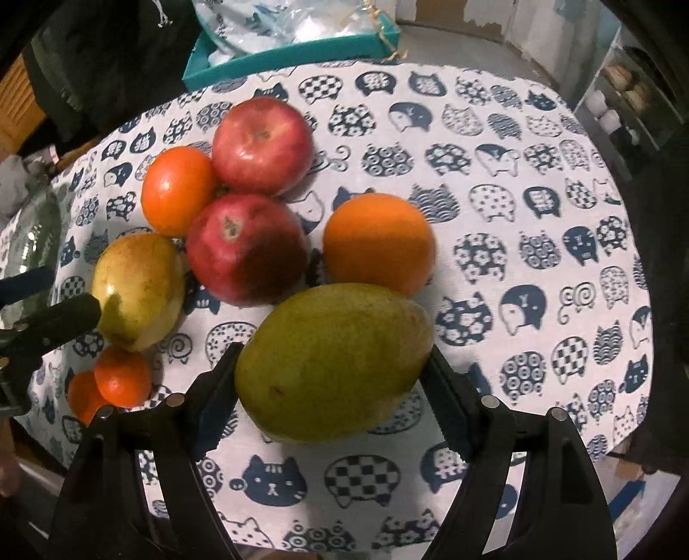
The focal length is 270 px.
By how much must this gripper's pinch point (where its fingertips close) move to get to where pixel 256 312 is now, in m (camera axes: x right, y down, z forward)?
(-0.051, -0.014, 0.040)

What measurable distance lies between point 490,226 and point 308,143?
0.468ft

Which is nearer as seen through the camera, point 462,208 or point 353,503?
point 353,503

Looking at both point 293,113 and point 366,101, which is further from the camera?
point 366,101

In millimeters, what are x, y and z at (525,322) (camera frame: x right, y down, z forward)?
(133, 30, 147)

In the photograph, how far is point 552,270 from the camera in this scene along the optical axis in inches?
5.93

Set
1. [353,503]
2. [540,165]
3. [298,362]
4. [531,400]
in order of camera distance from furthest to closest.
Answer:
[540,165] → [531,400] → [353,503] → [298,362]

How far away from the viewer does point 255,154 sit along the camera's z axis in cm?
14.1

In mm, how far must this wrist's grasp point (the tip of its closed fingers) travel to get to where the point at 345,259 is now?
47

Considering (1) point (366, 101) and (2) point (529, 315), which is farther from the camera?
(1) point (366, 101)

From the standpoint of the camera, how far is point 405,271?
0.414ft

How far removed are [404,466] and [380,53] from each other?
49.6cm

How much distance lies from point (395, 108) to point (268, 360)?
226mm

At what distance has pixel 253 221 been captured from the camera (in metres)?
0.12

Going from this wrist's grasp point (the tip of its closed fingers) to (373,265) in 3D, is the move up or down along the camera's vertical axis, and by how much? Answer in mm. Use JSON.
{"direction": "up", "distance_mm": 43}

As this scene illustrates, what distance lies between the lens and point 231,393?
86 mm

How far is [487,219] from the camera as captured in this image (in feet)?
0.57

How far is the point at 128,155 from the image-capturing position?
20.9 centimetres

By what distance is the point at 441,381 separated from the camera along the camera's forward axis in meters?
0.08

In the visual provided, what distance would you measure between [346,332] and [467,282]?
4.75 inches

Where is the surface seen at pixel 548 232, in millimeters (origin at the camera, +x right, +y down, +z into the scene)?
(173, -37, 160)

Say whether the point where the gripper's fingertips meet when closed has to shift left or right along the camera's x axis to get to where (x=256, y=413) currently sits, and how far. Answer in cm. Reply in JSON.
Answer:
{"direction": "left", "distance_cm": 2.7}

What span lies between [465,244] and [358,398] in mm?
141

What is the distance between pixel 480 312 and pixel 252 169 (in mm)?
169

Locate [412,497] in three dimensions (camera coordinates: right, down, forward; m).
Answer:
(0.045, 0.123, 0.107)

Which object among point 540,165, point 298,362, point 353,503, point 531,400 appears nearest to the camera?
point 298,362

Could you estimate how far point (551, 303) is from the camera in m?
0.14
